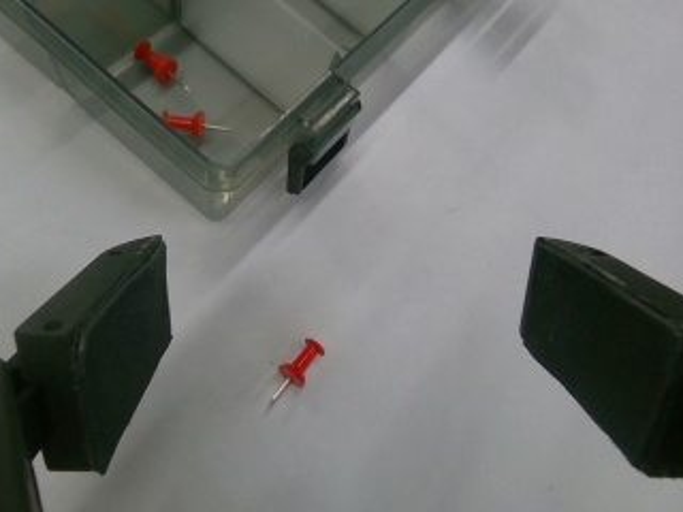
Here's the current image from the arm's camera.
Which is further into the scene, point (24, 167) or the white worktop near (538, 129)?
white worktop near (538, 129)
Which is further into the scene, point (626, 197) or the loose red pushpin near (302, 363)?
point (626, 197)
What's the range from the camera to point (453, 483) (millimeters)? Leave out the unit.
145
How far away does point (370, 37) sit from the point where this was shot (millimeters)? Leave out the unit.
130
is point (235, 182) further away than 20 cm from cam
no
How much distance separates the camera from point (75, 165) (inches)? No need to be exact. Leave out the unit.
5
